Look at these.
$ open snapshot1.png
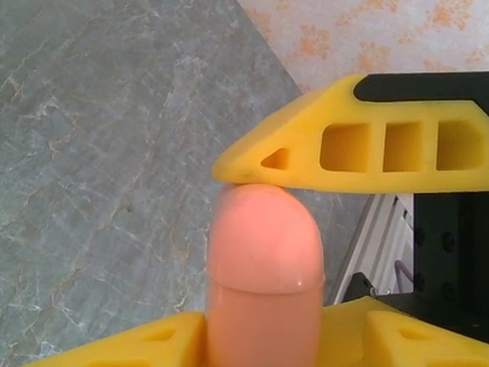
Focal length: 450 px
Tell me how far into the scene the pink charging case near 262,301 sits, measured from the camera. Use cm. 7.4
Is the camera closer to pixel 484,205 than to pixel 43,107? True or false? true
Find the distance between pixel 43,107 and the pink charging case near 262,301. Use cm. 33.5
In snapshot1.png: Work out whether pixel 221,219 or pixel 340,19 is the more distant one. pixel 340,19
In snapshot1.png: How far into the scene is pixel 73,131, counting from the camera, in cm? 36.7
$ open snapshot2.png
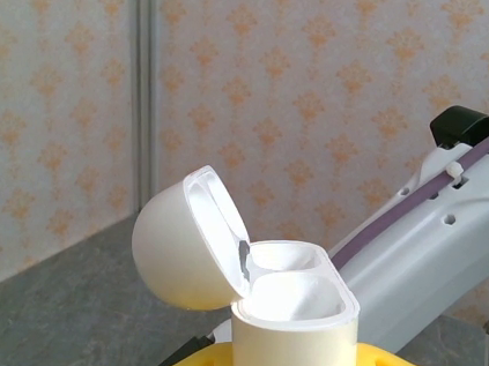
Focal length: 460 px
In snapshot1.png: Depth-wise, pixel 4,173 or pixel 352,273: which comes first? pixel 4,173
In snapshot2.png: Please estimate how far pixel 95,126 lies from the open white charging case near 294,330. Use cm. 85.5
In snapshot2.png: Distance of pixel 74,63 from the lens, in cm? 78.9
